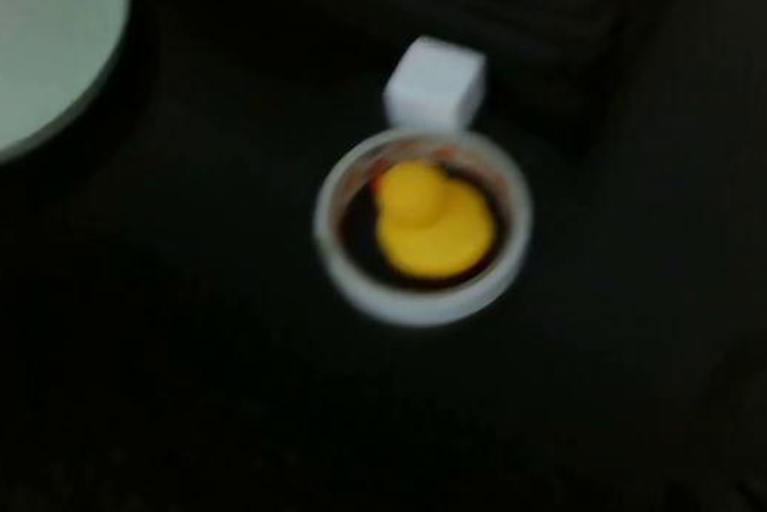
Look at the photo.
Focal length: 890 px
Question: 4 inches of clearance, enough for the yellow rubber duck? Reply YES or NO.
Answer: YES

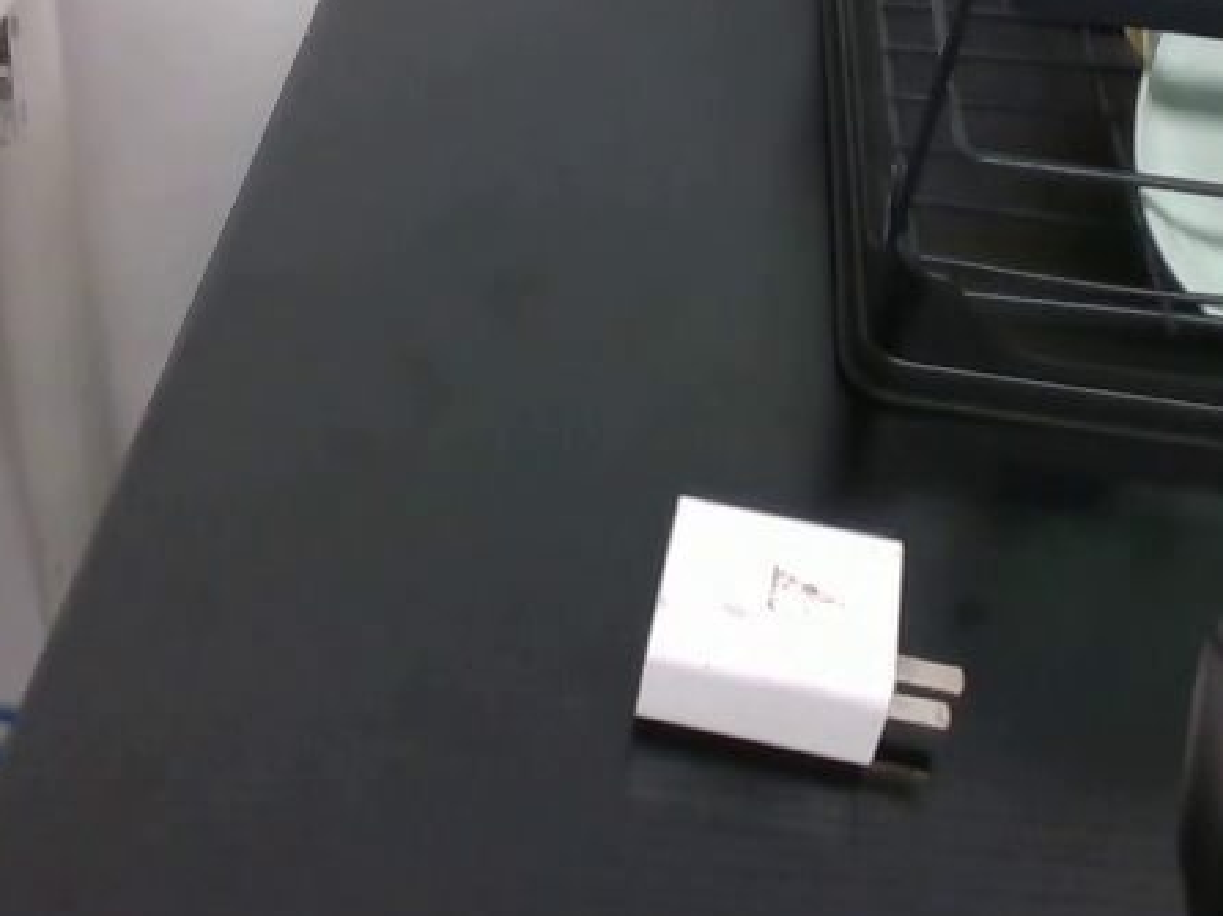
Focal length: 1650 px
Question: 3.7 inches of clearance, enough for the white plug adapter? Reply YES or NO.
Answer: YES

